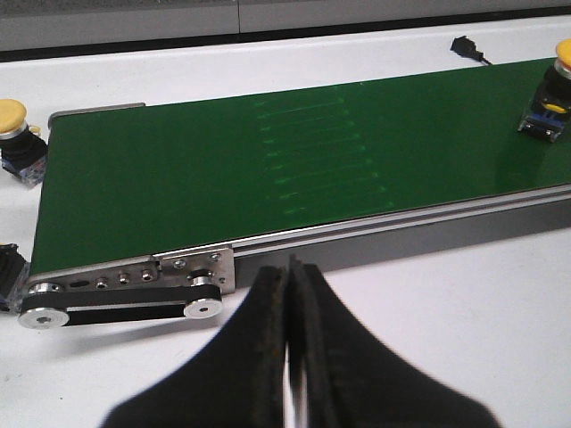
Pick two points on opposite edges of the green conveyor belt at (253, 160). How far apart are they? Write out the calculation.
Real span ≈ 39.5 cm
Opposite edges: (42, 196), (519, 115)
Span in pixels = sqrt((519 - 42)^2 + (196 - 115)^2) = 484 px
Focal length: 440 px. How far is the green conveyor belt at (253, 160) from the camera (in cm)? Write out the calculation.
Distance from the camera = focal length * real span / span in pixels = 440 * 39.5 / 484 = 35.9 cm
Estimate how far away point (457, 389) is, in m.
0.31
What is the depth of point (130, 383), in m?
0.31
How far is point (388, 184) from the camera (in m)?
0.34
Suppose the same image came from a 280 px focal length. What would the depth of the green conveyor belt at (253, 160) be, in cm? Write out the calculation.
Distance from the camera = focal length * real span / span in pixels = 280 * 39.5 / 484 = 22.9 cm
